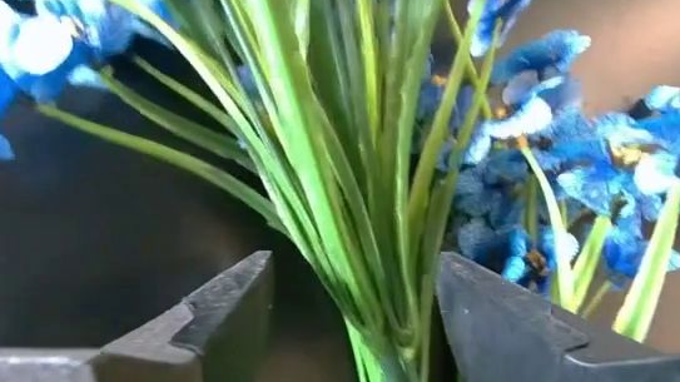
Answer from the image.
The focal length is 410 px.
I'd like the distance from the camera to the spot at (x=386, y=227). No need to be exact.
Answer: 5 inches
I'd like the distance from the camera to the spot at (x=450, y=197). No need to be exact.
Answer: 5 inches
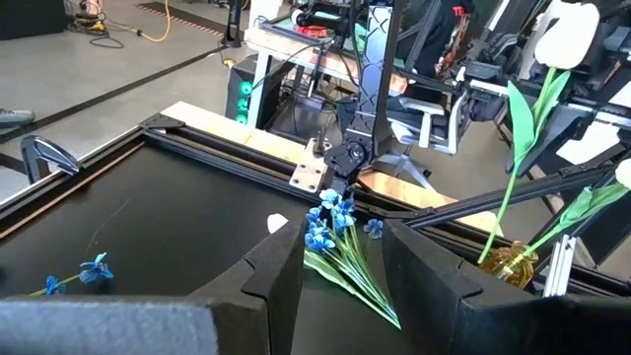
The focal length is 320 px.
I'd like the distance from the camera to the spot at (x=535, y=150). No need to be exact.
Answer: 12 inches
I'd like the distance from the camera to the spot at (x=237, y=69). No need to be exact.
Answer: 79 inches
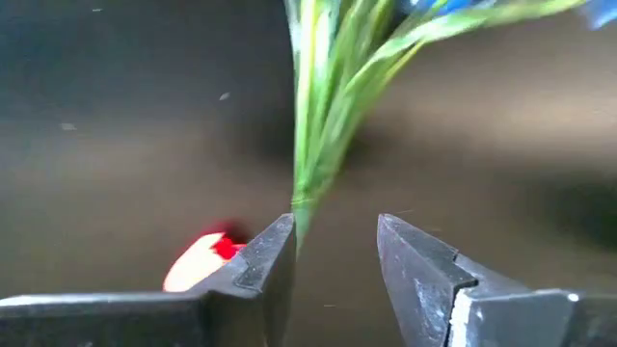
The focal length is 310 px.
I'd like the distance from the camera to the spot at (x=105, y=246). No need to be exact.
Answer: 7 inches
I'd like the distance from the camera to the spot at (x=468, y=63). No need to be exact.
Answer: 7 inches
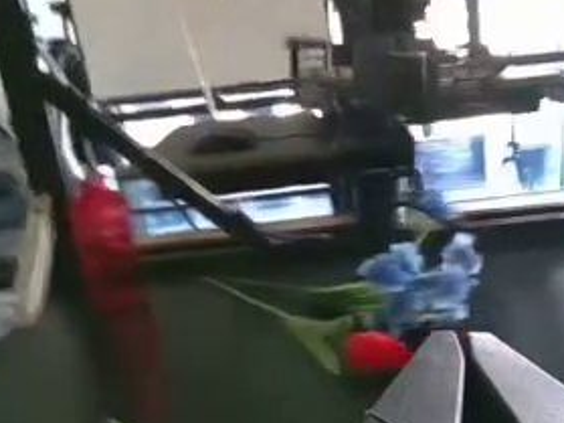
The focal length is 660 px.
I'd like the distance from the camera to the spot at (x=253, y=142). No need to be exact.
Answer: 48 inches
I'd like the distance from the camera to the spot at (x=397, y=308). No need to be exact.
Answer: 20 inches
